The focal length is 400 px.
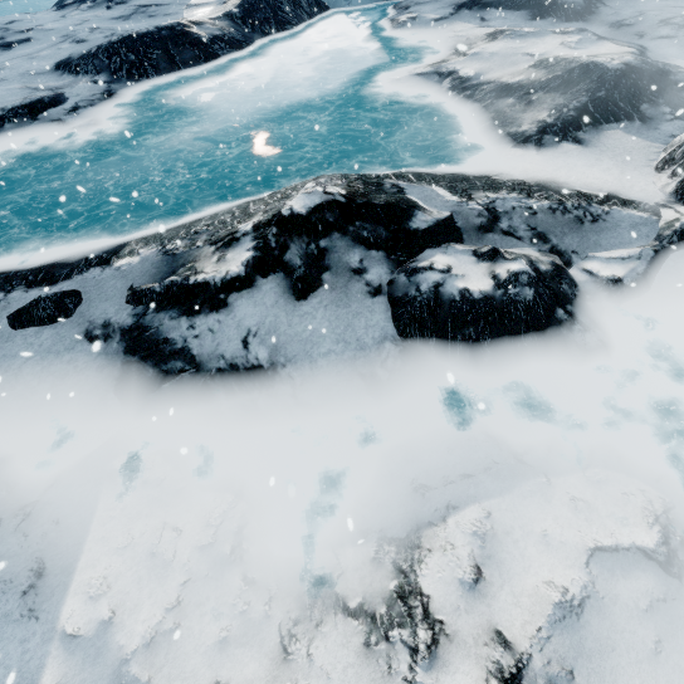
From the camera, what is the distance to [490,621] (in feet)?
8.83

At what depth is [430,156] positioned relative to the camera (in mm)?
7722

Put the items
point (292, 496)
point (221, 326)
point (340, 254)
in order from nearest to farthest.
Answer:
point (292, 496) → point (221, 326) → point (340, 254)

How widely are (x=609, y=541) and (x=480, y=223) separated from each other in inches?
148

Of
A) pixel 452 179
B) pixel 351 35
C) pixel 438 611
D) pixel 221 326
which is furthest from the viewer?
pixel 351 35

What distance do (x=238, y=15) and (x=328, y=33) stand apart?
3.47m

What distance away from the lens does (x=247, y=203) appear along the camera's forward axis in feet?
21.2

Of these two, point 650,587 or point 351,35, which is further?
point 351,35

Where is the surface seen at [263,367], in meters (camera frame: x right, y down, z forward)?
(-0.84, 0.27, 4.32)

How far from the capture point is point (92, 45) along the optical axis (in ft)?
46.3

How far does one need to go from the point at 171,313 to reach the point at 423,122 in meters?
7.33

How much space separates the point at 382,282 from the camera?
4.67 meters

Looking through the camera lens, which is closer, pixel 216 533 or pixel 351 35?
pixel 216 533

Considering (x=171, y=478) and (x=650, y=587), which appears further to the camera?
(x=171, y=478)

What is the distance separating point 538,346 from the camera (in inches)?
170

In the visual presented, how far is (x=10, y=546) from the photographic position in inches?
133

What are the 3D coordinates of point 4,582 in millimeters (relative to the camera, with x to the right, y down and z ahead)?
(-2592, 1841, 3165)

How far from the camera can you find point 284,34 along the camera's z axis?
14.9m

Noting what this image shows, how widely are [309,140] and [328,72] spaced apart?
512 cm

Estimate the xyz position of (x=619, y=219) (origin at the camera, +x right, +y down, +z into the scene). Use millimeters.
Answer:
(3779, -1680, 5414)

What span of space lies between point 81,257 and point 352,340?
4543mm

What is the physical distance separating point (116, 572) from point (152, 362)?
2.05m

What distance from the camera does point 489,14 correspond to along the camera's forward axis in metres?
13.3
